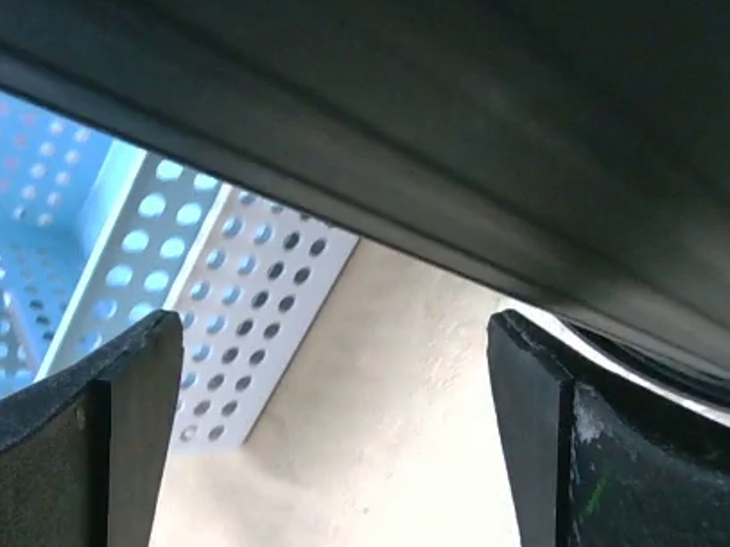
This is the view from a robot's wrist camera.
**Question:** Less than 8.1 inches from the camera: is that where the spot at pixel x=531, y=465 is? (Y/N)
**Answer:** Y.

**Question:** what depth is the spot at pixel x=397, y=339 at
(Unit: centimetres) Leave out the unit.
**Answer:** 29.8

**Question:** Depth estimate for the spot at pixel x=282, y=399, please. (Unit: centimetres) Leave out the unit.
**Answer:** 34.1

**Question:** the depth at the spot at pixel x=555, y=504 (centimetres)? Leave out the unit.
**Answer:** 10.7

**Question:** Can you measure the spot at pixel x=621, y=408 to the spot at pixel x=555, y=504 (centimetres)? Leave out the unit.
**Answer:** 2.2

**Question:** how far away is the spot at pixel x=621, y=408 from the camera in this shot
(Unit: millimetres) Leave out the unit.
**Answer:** 93

